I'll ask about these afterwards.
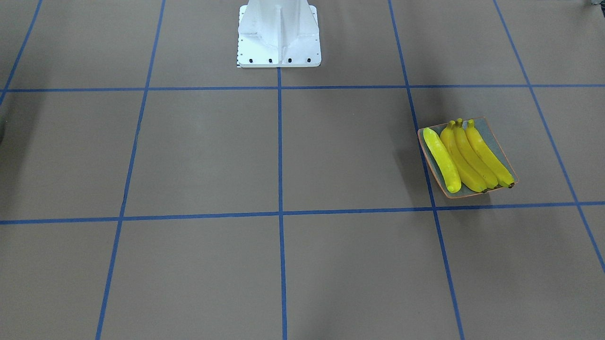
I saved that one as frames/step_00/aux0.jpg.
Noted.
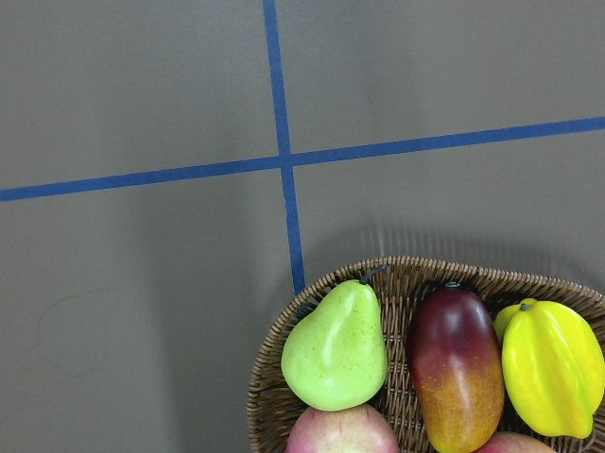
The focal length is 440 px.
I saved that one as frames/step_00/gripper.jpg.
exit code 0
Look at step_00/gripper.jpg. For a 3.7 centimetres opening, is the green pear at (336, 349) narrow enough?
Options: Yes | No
No
